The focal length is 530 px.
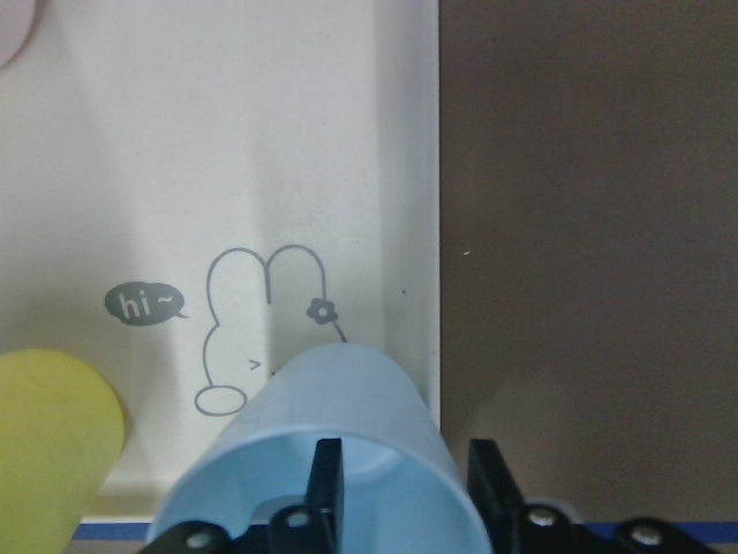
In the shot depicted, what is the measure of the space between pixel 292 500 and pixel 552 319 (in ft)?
0.36

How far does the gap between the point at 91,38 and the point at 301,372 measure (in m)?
0.12

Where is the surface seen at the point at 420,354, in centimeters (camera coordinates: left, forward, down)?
(-1.7, 19.2, 2.7)

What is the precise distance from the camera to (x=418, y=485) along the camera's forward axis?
0.578 ft

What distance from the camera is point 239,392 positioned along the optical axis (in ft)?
0.65

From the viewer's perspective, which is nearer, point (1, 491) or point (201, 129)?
point (1, 491)

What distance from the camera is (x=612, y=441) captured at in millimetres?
200

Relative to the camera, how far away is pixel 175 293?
0.620 ft

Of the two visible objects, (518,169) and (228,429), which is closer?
(228,429)

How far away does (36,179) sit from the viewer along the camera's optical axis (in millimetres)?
180

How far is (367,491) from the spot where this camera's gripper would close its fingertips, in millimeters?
38

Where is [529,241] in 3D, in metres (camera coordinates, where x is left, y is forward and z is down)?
(-0.054, 0.184, -0.013)

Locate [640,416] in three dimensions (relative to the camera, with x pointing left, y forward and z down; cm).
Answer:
(-10.0, 19.8, 5.1)

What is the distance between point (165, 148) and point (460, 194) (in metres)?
0.10

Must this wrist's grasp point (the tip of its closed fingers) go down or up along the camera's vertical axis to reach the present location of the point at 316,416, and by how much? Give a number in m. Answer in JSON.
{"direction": "up", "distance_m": 0.027}

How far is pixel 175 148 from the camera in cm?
17.7

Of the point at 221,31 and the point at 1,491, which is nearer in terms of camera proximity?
the point at 1,491

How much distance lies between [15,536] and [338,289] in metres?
0.11

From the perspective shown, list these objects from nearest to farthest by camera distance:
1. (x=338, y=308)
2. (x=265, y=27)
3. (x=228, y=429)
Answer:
1. (x=228, y=429)
2. (x=265, y=27)
3. (x=338, y=308)

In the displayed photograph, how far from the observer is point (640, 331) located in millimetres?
191

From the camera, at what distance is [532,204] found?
0.18 metres

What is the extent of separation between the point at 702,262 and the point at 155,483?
21.7 centimetres

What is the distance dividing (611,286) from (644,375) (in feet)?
0.12

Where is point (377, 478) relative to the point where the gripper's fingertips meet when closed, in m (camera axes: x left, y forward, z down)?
(0.010, 0.034, 0.015)

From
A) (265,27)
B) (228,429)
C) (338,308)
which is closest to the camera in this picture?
(228,429)

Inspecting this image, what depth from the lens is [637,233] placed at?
0.601 ft

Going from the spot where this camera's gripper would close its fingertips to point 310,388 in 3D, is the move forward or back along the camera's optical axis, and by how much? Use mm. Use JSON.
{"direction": "back", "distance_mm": 20}
